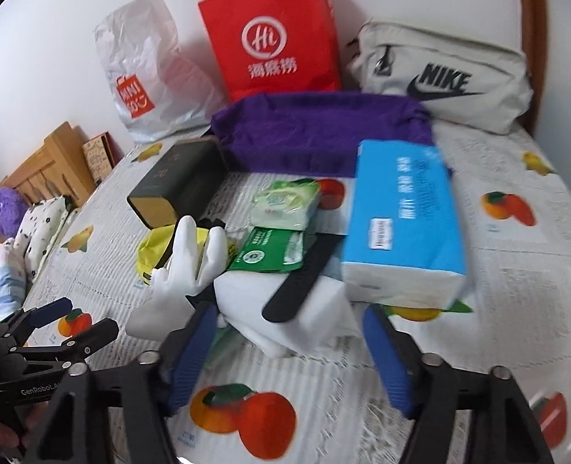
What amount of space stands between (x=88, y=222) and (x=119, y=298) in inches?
9.12

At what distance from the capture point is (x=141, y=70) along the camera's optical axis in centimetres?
36.9

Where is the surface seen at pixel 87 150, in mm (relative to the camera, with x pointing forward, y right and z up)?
(743, -755, 317)

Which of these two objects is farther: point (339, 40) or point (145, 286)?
point (339, 40)

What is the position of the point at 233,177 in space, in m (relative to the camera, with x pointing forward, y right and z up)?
(0.350, -0.072, 0.076)

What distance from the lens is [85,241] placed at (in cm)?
33.7

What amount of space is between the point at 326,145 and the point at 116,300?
33.6 cm

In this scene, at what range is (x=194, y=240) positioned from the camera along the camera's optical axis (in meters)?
0.204

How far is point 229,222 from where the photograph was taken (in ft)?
0.956

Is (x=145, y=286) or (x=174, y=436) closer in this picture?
(x=174, y=436)

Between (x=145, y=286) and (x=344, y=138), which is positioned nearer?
(x=145, y=286)

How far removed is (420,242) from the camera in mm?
156

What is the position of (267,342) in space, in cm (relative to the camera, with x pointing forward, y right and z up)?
(16.9, -1.3, -7.7)

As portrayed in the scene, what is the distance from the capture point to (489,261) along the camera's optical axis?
0.622 feet

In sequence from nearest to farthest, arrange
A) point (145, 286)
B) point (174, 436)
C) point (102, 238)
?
point (174, 436), point (145, 286), point (102, 238)

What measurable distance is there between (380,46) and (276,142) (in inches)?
10.66

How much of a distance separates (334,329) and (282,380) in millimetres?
55

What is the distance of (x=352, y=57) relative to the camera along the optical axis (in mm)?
450

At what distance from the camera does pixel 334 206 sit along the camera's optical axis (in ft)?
0.907

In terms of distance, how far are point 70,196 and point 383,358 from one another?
1275 millimetres

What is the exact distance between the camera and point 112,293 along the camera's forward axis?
0.828ft

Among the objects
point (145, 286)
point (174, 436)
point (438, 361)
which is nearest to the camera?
point (438, 361)

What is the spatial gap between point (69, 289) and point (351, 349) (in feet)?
1.242
